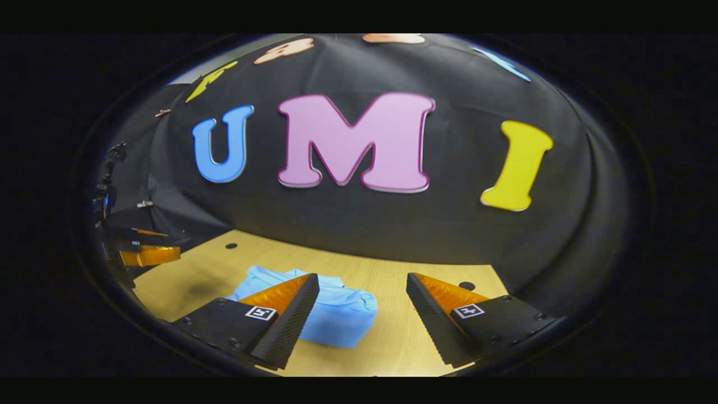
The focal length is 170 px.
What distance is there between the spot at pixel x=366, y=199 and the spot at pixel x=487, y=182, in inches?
13 inches

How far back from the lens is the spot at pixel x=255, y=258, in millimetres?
504 millimetres

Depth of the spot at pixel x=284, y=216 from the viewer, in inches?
19 inches

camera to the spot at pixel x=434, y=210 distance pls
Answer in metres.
0.39 metres

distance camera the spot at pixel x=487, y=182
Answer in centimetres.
32 centimetres

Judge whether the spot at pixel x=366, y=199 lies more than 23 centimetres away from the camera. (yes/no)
yes

